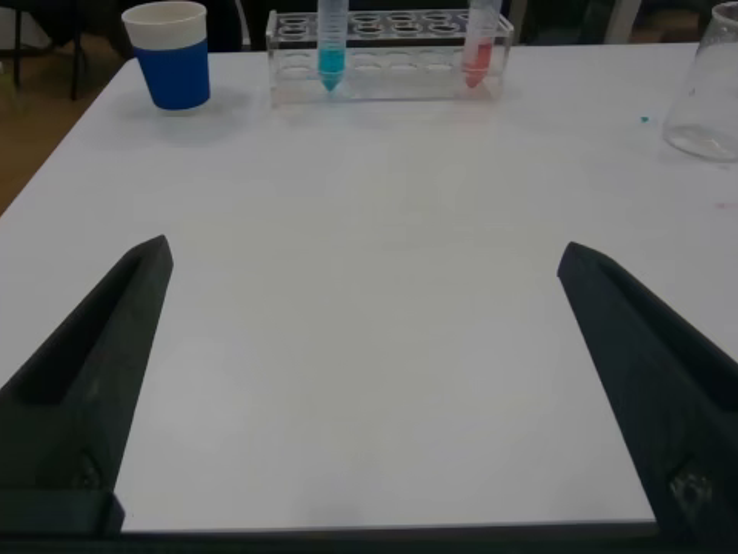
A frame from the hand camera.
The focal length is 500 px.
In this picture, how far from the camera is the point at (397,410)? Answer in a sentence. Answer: It's roughly 26cm from the lens.
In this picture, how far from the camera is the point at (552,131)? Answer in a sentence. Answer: It's roughly 48cm from the lens.
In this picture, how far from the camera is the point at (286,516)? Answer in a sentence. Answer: It's roughly 21cm from the lens.
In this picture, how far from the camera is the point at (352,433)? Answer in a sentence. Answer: It's roughly 24cm from the lens.
